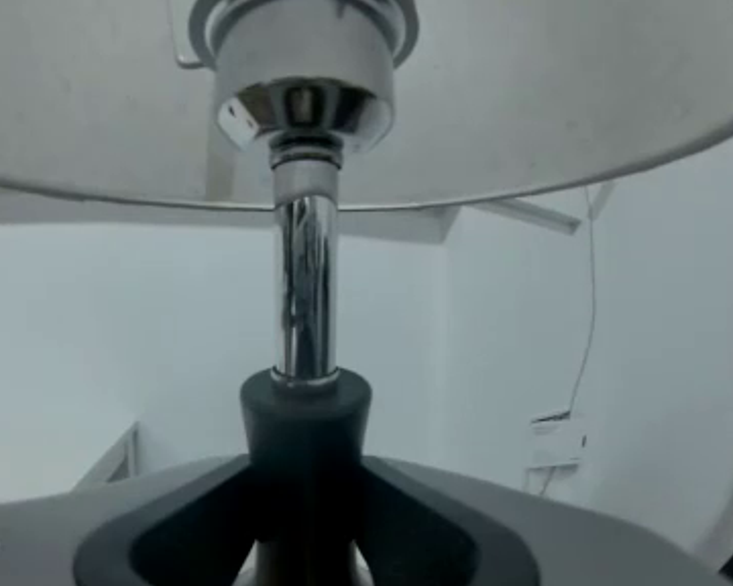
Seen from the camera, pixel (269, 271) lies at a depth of 799 millimetres.
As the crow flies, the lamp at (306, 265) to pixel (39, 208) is 1021 millimetres.
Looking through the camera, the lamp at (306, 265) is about 82 millimetres away.
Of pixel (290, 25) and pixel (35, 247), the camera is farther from pixel (35, 247).
